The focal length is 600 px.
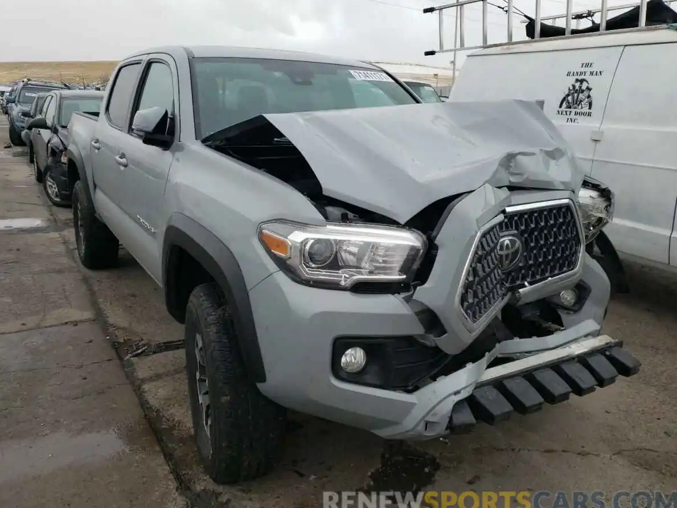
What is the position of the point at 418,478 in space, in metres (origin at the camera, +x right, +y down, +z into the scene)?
(0.36, 0.99, 2.64)

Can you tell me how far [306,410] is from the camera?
2.15 metres

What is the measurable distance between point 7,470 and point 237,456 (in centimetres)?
115

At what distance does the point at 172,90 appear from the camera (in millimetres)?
3261

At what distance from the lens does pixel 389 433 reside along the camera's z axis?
2.11 m

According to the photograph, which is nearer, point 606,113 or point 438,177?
point 438,177

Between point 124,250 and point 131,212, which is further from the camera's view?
point 124,250

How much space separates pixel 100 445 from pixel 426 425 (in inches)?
67.5

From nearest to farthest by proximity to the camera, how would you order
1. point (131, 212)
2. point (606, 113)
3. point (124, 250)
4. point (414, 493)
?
1. point (414, 493)
2. point (131, 212)
3. point (606, 113)
4. point (124, 250)

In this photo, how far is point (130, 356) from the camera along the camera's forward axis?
386 centimetres

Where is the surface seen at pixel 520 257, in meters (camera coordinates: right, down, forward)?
(0.68, 0.01, 2.26)

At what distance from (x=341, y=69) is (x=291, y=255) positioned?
2121 mm

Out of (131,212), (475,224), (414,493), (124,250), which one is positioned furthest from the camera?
(124,250)

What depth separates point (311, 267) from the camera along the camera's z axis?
6.67 ft

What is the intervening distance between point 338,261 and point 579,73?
3.87 meters

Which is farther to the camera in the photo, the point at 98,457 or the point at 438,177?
the point at 98,457

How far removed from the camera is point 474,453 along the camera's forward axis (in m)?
2.85

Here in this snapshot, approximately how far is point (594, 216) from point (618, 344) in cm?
75

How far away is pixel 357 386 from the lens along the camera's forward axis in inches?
80.0

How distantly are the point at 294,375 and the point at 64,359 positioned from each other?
2.40 m

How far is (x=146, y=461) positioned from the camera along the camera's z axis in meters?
2.75

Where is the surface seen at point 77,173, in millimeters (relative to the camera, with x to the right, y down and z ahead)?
(-2491, -767, 5689)

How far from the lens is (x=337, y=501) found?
250 centimetres
